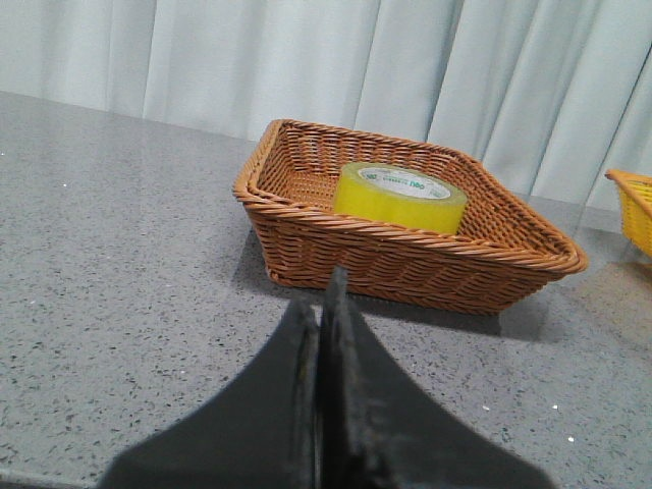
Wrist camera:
Range to point (99,243), in millimeters? Return JSON.
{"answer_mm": 356}

which of point (150,269) and point (330,162) does the camera see from farther away
Return JSON.
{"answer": "point (330,162)"}

depth of point (392,250)
Use millimeters. Return JSON.
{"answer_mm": 313}

